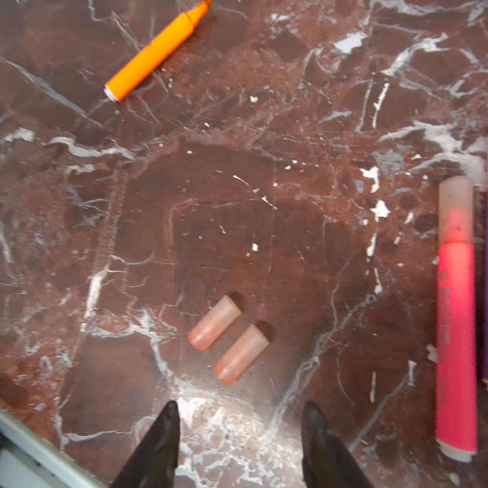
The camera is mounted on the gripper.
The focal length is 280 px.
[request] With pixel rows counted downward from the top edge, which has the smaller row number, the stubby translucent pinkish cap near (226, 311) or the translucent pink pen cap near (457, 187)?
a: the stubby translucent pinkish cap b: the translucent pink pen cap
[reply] b
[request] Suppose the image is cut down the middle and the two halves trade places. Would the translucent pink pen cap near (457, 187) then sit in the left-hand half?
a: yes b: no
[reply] a
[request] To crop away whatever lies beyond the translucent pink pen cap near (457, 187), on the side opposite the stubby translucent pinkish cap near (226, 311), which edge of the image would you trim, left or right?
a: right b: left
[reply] a
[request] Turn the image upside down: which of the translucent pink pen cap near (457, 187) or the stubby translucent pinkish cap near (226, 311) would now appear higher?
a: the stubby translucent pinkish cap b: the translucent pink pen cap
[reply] a
